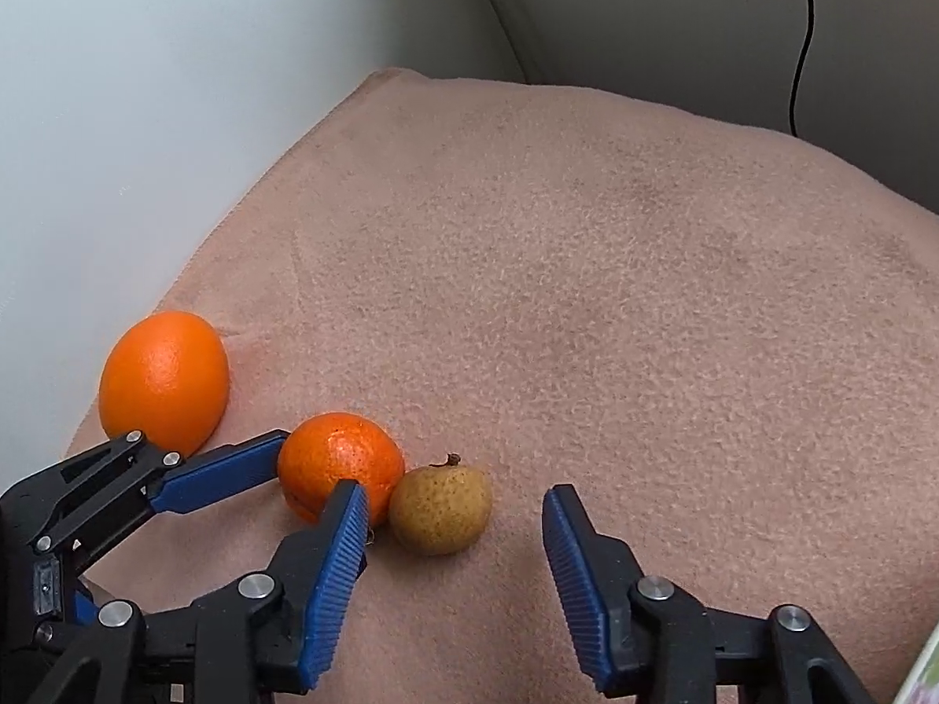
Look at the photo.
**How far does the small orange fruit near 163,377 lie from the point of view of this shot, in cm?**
That's 18 cm.

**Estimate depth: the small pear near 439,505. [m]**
That's 0.13 m.

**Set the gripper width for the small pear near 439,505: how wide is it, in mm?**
Somewhere near 30 mm.

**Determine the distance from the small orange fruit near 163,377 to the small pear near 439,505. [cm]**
About 14 cm, straight-line.

